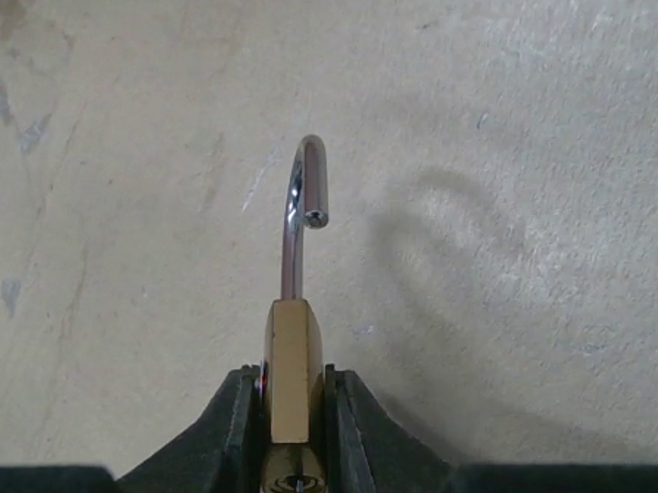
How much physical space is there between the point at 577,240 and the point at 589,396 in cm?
3.2

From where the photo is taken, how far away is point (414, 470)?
8.2 cm

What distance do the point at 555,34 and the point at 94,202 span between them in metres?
0.174

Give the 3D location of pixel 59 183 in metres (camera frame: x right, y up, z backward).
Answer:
(-0.110, 0.026, -0.257)

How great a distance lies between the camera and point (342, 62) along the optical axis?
173 millimetres

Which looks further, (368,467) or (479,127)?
(479,127)

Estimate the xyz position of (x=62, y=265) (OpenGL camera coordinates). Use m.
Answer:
(-0.107, -0.008, -0.252)

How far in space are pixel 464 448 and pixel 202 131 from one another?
12.5cm

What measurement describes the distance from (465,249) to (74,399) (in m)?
0.170

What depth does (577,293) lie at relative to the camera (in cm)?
13.2

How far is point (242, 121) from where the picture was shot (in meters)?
0.195

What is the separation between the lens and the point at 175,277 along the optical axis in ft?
0.685

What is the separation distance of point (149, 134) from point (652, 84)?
15.9cm

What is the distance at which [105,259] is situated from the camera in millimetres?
234

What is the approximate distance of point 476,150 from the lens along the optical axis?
0.148m

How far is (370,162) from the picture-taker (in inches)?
6.52

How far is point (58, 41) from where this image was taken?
265mm

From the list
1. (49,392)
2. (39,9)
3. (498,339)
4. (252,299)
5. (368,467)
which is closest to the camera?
(368,467)

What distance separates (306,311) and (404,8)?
3.31 inches

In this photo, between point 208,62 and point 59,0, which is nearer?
point 208,62

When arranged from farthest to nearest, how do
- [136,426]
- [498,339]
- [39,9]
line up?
[39,9]
[136,426]
[498,339]

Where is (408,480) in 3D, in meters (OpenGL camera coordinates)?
(0.010, -0.029, -0.079)

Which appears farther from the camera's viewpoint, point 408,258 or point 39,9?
point 39,9
